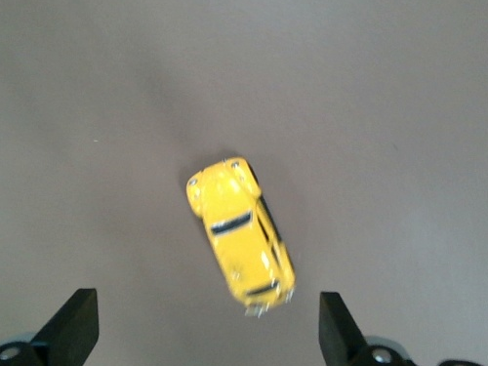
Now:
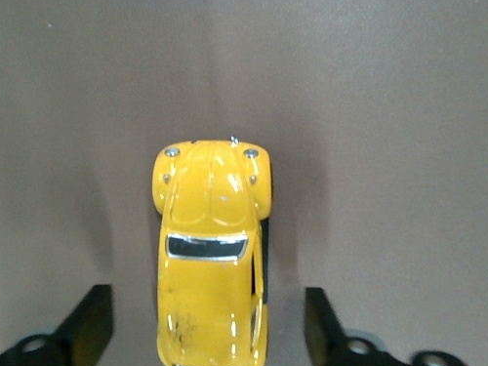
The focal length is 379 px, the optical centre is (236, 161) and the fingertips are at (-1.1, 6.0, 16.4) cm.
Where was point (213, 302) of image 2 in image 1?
[247, 249]
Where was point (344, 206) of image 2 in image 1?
[302, 172]
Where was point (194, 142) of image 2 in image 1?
[203, 171]
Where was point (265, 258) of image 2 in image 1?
[271, 217]
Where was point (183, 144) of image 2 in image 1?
[197, 174]
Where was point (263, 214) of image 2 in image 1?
[256, 194]
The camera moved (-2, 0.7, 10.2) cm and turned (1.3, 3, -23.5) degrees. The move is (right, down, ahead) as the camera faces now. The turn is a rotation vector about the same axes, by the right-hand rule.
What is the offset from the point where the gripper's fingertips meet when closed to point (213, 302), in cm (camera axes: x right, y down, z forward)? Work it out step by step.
Match in image 1: (247, 249)
Lens distortion: small
With the camera's turn undone = (247, 249) rotated by (-1.3, -3, 23.5) degrees = (190, 251)
Disparity in y = 251 − 302 = -51 px
Pixels from centre = 251 − 161 = 90 px
Depth = (focal length × move down − pixels from centre × move ahead) ÷ disparity = (379 × 0.7 − 90 × 10.2) ÷ (-51) = (265.3 − 918) ÷ (-51) = -652.7 ÷ (-51) = 12.8 cm
Right of the camera = (x − centre x) × depth ÷ focal length = (213 − 236) × 12.8 ÷ 379 = -0.8 cm
Down from the camera = (y − centre y) × depth ÷ focal length = (302 − 161) × 12.8 ÷ 379 = 4.8 cm
Offset = (right, down, depth) − fingertips = (-0.8, 4.8, 12.8) − (-1.1, 6.0, 16.4) = (0.3, -1.2, -3.6) cm
Would the fingertips close on that exact spot? maybe
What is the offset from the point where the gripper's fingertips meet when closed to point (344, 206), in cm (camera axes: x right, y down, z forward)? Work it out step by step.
Match in image 1: (302, 172)
Lens distortion: small
With the camera's turn undone = (302, 172) rotated by (-1.3, -3, 23.5) degrees = (271, 202)
Disparity in x = 271 − 344 = -73 px
Pixels from centre = 271 − 236 = 35 px
Depth = (focal length × move right − pixels from centre × move ahead) ÷ disparity = (379 × (-2) − 35 × 10.2) ÷ (-73) = (-758 − 357) ÷ (-73) = -1115 ÷ (-73) = 15.3 cm
Right of the camera = (x − centre x) × depth ÷ focal length = (344 − 236) × 15.3 ÷ 379 = 4.4 cm
Down from the camera = (y − centre y) × depth ÷ focal length = (206 − 161) × 15.3 ÷ 379 = 1.8 cm
Offset = (right, down, depth) − fingertips = (4.4, 1.8, 15.3) − (-1.1, 6.0, 16.4) = (5.5, -4.2, -1.1) cm
Would the fingertips close on that exact spot? no
